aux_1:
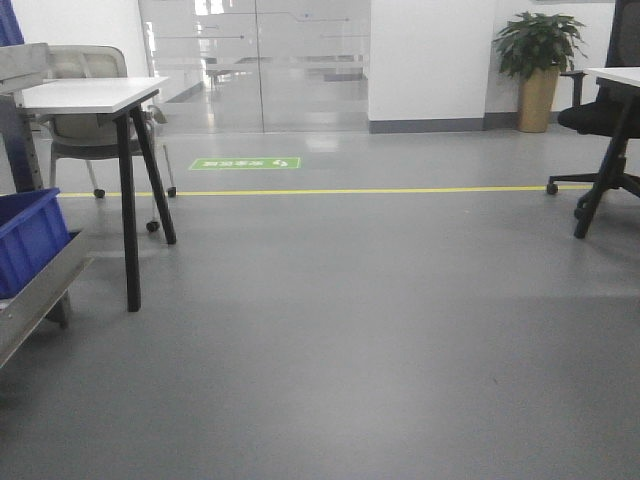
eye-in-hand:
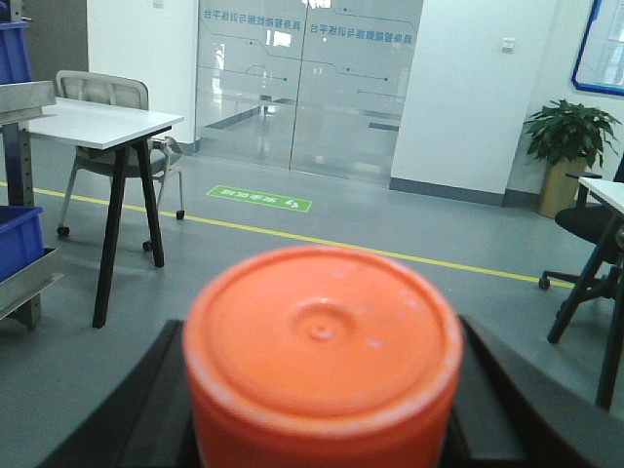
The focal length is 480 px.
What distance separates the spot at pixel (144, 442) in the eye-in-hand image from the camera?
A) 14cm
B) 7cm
B
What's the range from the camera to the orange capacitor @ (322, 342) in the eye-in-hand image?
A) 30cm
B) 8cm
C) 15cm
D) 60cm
B
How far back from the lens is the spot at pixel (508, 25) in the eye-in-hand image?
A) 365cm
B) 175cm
A
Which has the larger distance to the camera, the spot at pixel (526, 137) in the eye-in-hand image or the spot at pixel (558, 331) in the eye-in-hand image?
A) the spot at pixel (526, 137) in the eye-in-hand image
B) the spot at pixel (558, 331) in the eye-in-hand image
A
